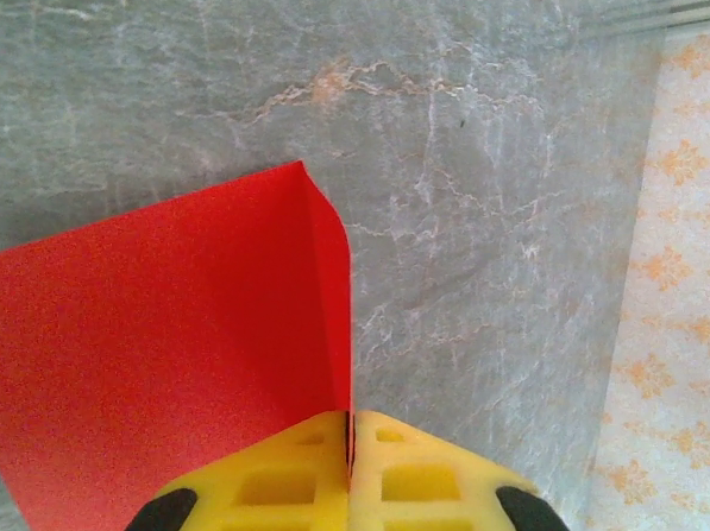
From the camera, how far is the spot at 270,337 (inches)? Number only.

5.1

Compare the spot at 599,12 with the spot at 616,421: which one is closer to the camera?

spot at 599,12

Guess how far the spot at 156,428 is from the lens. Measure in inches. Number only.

4.3

